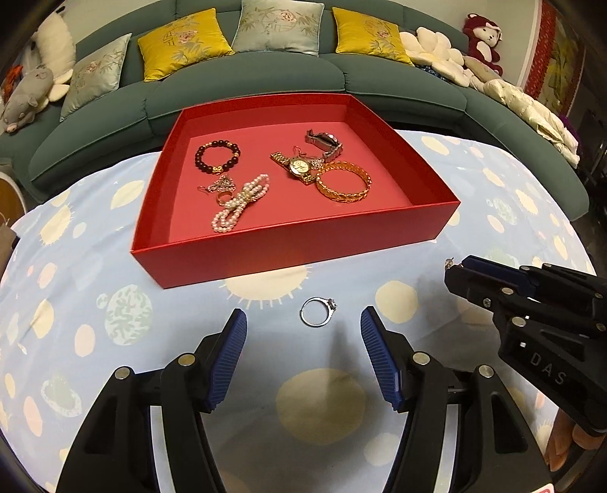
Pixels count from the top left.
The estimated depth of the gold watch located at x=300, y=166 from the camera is 226 mm.
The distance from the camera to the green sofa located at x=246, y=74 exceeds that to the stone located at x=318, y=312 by 439 mm.
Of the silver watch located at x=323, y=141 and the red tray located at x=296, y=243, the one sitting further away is the silver watch.
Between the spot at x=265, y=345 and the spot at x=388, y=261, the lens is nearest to the spot at x=265, y=345.
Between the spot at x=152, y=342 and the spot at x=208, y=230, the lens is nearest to the spot at x=152, y=342.
